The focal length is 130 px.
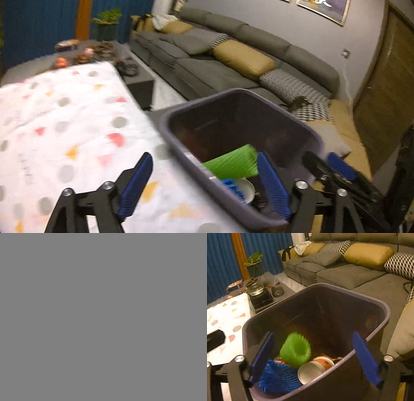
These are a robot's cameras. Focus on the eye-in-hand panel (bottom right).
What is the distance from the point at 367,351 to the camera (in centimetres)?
8.2

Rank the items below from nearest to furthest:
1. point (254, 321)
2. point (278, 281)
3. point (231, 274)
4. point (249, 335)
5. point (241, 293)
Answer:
point (249, 335)
point (254, 321)
point (241, 293)
point (278, 281)
point (231, 274)

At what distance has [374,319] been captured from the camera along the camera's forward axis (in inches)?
7.96

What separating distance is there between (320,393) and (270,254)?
332.0 cm

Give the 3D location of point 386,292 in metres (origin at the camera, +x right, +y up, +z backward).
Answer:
(0.544, 0.160, -0.773)

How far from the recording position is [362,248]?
1.291 m

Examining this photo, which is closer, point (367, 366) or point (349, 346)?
point (367, 366)

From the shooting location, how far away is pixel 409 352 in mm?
284

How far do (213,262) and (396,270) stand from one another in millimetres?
3521

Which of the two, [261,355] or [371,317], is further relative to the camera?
[371,317]

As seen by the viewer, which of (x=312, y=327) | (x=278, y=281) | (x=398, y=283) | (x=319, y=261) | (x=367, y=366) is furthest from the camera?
(x=319, y=261)

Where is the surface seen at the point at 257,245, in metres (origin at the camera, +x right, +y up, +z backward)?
(-1.340, 1.715, -2.541)

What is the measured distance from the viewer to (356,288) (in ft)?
3.083

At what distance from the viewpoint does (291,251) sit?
7.889ft

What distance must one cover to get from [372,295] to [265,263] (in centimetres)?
287.2

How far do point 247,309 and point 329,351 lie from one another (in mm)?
321

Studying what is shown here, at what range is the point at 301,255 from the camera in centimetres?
238.9

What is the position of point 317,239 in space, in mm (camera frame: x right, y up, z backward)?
(148, 1628, -2285)

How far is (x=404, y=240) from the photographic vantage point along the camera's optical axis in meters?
0.905

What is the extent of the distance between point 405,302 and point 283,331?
28.87 inches

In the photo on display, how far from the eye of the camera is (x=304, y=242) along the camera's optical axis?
7.532 feet

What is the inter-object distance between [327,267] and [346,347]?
1.400 meters
